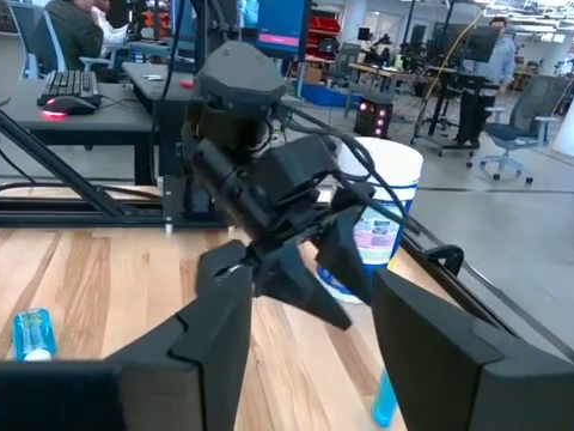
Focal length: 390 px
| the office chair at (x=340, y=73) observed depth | 212.0in |
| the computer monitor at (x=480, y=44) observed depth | 177.1in |
